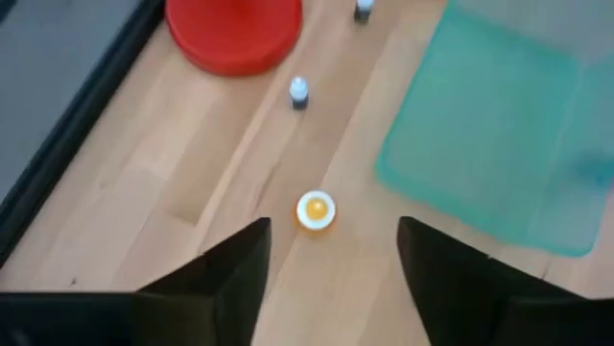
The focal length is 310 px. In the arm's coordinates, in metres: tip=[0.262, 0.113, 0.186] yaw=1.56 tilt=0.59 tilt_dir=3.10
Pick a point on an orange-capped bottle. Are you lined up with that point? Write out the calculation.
Orange-capped bottle: at (316, 210)
Going straight down, the gripper lands at: (317, 245)
Offset right in the image ~ -0.002 m
Offset up in the image ~ 0.033 m
Image right, in the arm's axes = (cos(yaw), sin(yaw)) = (cos(1.56), sin(1.56)) = (0.011, 1.000)
Image up, in the arm's axes = (-sin(yaw), cos(yaw)) = (-1.000, 0.011)
Move = offset right * image right + offset up * image up = -0.002 * (0.011, 1.000) + 0.033 * (-1.000, 0.011) = (-0.033, -0.002) m
Target = tip + move = (0.262, 0.113) + (-0.033, -0.002) = (0.229, 0.111) m
Length of the move = sqrt((-0.033)**2 + (-0.002)**2) = 0.033 m
Lined up (within 0.02 m)? 0.033 >= 0.02, so no
